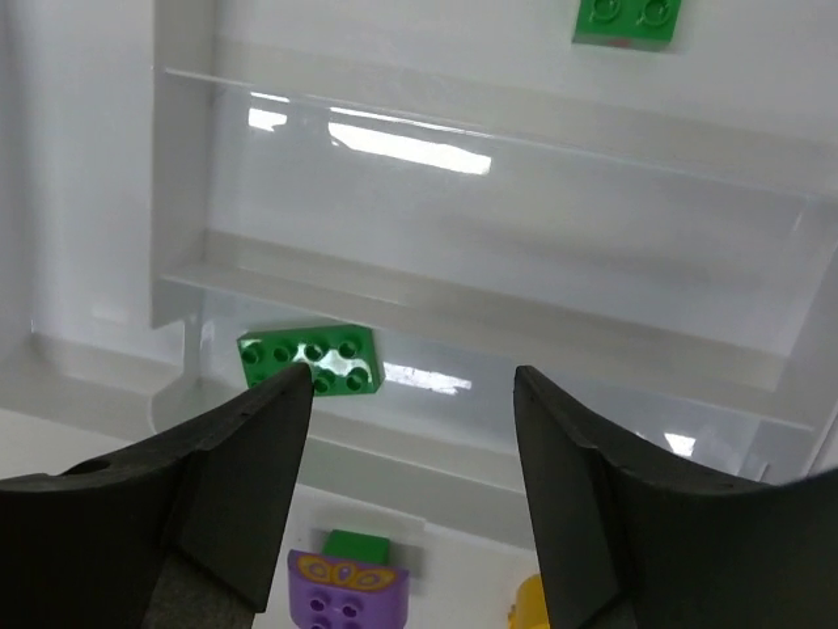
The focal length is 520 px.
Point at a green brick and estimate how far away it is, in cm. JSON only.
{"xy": [368, 549], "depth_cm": 26.7}
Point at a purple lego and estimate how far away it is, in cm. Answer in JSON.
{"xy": [335, 592], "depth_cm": 24.2}
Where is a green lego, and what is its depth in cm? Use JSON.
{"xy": [338, 353], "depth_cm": 23.0}
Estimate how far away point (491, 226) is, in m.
0.214
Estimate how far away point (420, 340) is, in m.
0.232
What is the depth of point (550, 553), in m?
0.102
